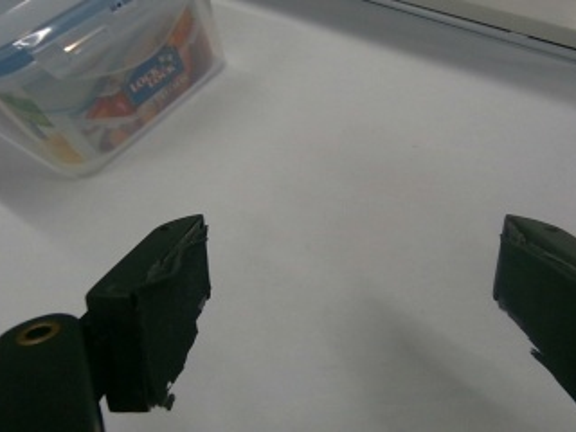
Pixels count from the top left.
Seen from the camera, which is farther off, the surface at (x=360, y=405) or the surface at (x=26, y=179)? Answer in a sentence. I think the surface at (x=26, y=179).
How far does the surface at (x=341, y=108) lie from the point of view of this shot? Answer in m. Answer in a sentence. It's about 0.200 metres away.
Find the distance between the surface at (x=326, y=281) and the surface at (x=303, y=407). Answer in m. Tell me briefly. Best guess: 0.044 metres.
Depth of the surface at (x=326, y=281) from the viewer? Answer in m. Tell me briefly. 0.148 metres or so.
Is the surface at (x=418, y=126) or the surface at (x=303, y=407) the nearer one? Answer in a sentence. It's the surface at (x=303, y=407).
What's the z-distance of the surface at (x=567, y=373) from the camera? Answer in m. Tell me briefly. 0.069 metres.
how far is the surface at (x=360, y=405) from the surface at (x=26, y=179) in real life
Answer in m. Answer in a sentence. They're about 0.188 metres apart.
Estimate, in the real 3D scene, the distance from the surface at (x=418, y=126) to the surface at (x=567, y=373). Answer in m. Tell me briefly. 0.139 metres
